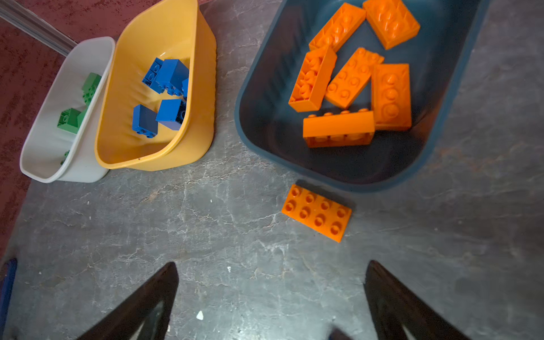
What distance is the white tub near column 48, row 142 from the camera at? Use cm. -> 36.3 cm
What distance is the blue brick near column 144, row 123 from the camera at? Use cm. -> 29.9 cm
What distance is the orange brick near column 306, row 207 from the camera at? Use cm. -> 19.7 cm
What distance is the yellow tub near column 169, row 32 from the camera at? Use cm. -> 33.0 cm
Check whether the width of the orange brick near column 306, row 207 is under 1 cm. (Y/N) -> N
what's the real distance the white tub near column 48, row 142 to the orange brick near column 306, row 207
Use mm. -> 495 mm
